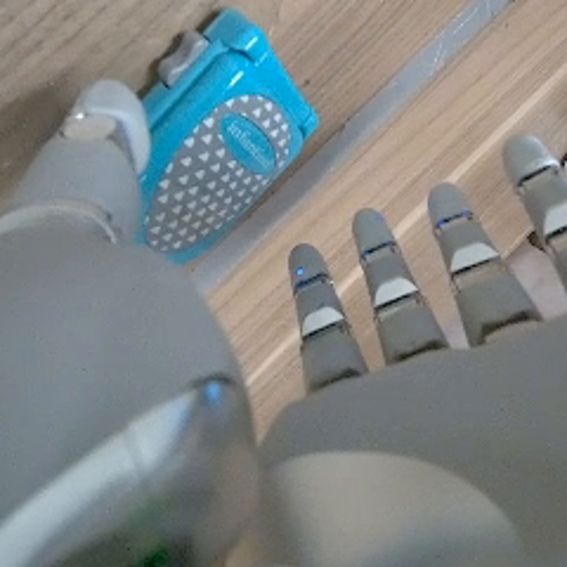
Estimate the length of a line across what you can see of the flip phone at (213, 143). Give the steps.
True span ≈ 5.1 cm
Endpoints: (150, 88), (266, 190)
Span in pixels = √((266 - 150)² + (190 - 88)²) = 154 px
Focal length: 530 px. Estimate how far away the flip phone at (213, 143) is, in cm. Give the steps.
Depth = focal length · true span / span in pixels = 530 · 5.1 / 154 = 17.6 cm
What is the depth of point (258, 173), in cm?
18.9
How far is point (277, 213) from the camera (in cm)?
25.5
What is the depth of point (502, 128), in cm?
34.8
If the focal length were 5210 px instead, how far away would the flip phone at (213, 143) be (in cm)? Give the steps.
Depth = focal length · true span / span in pixels = 5210 · 5.1 / 154 = 172.5 cm
